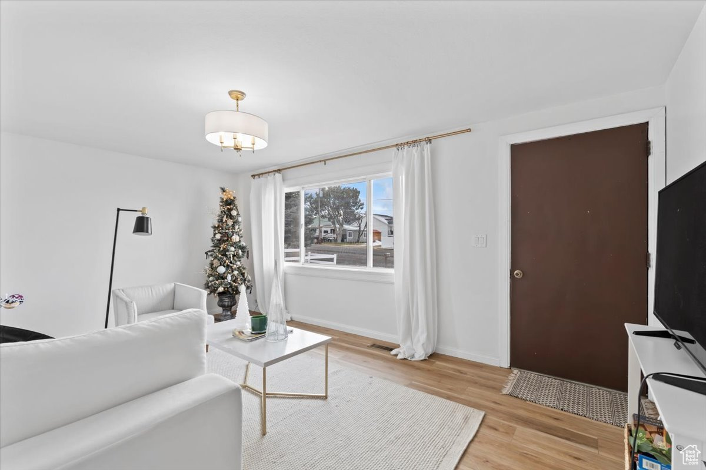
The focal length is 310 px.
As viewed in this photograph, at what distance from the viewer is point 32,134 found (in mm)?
3559

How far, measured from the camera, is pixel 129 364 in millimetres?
1213

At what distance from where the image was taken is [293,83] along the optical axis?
237 cm

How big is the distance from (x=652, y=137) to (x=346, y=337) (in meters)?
3.56

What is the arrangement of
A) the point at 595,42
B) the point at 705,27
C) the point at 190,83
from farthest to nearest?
the point at 190,83, the point at 595,42, the point at 705,27

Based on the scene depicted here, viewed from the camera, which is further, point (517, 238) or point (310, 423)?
point (517, 238)

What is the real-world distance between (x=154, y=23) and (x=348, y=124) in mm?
1846

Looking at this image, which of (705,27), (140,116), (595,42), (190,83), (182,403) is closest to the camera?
(182,403)

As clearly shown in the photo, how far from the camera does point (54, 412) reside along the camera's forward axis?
104 cm

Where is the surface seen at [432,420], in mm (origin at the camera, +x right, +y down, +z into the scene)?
(566, 1323, 2230)

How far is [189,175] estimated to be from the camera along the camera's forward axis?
505cm

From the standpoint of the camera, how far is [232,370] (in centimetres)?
310

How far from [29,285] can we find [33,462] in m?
3.82

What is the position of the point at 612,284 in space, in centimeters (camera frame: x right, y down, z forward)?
(214, 41, 259)

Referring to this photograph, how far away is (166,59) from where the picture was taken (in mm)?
2047

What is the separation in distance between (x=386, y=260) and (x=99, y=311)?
3788 millimetres

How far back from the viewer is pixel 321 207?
185 inches

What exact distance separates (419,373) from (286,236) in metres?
3.03

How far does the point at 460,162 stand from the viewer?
10.9 ft

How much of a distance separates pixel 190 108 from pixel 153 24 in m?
1.18

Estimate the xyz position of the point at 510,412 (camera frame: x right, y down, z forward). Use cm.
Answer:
(117, 132, 233)

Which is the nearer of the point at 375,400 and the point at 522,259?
the point at 375,400

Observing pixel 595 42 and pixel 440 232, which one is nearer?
pixel 595 42
